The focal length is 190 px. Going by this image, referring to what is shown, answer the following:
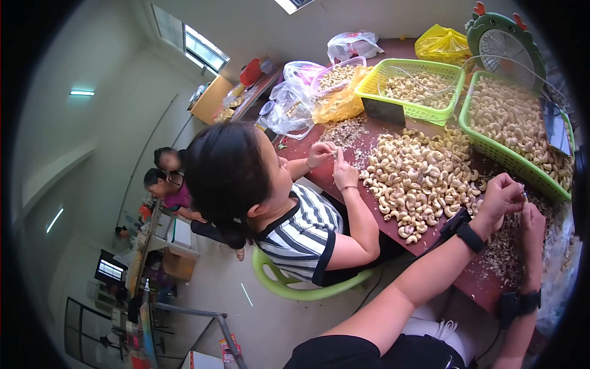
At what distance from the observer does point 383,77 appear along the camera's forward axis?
0.551 meters

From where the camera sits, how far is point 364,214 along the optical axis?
399 millimetres

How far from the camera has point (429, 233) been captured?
0.317m

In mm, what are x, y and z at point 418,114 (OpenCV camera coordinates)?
(324, -218, 410)

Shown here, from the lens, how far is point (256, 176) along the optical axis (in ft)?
0.967

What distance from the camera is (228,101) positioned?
73.69 inches

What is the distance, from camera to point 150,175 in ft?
4.009

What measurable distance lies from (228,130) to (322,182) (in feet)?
1.168

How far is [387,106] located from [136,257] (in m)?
3.394

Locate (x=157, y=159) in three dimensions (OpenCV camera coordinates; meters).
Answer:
(-1.114, -0.265, 1.144)

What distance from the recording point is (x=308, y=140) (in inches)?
27.98

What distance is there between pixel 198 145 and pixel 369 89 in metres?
0.566

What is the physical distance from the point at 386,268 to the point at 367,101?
51.5 centimetres

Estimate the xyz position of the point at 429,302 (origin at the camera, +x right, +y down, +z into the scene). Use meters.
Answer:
(0.312, 0.264, 0.319)

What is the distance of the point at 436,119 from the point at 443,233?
29.2 centimetres

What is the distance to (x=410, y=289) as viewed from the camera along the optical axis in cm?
24.8

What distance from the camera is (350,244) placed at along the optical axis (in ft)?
1.278

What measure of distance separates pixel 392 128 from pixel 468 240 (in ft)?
1.276
